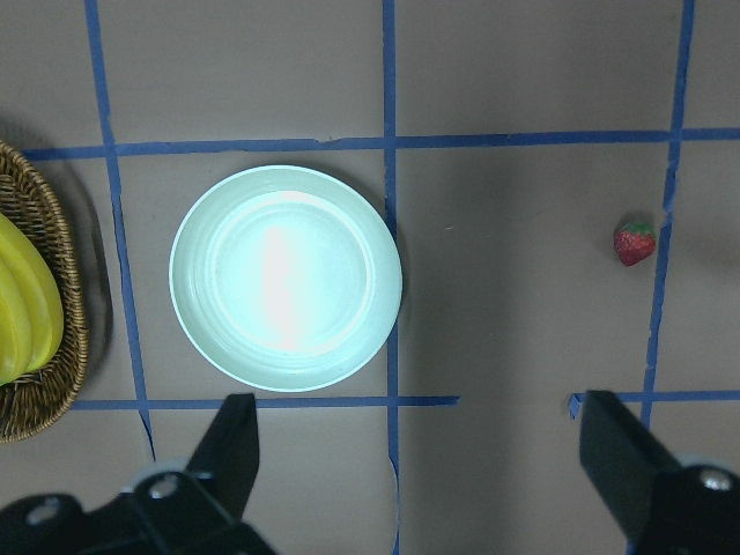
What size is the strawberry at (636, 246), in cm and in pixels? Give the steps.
Actual span ≈ 3.2 cm
Edge pixels: (626, 224), (643, 260)
Span in pixels = √((643 − 626)² + (260 − 224)²) = 40 px
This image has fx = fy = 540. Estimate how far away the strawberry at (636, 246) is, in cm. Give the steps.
Distance from the camera = focal length × actual span ÷ span in pixels = 540 × 3.2 ÷ 40 = 43.2 cm
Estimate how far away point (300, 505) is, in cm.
53.6
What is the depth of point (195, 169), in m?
0.457
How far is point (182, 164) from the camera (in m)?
0.456
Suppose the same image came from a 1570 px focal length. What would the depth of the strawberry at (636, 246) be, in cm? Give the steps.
Distance from the camera = focal length × actual span ÷ span in pixels = 1570 × 3.2 ÷ 40 = 125.6 cm
